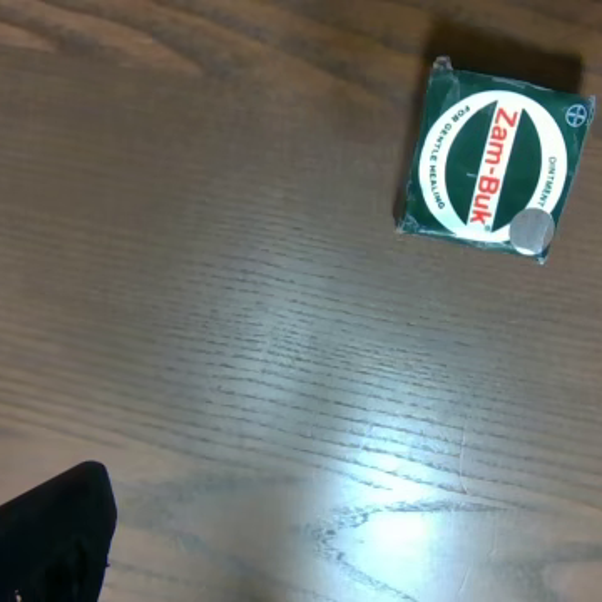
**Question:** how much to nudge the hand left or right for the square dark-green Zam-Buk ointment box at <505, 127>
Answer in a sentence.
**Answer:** The side-to-side move that centers the gripper on the square dark-green Zam-Buk ointment box at <505, 127> is 1.9 in to the right.

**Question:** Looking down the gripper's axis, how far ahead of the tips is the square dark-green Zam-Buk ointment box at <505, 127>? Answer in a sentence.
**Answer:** To be level with the square dark-green Zam-Buk ointment box at <505, 127>, the gripper must still advance 5.4 in.

